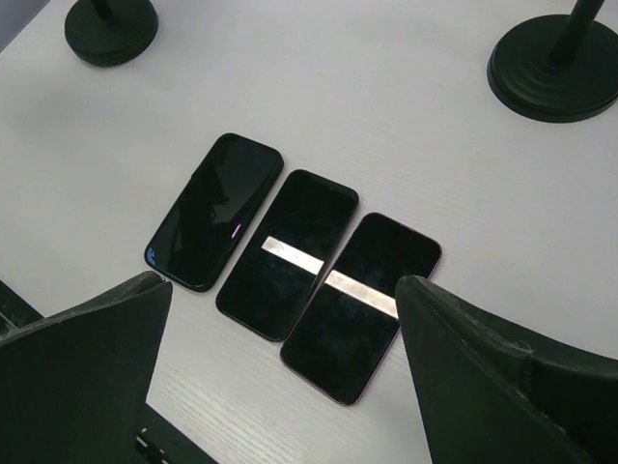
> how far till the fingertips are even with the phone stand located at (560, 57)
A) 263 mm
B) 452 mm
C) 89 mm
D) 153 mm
A
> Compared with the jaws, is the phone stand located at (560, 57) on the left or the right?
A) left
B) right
B
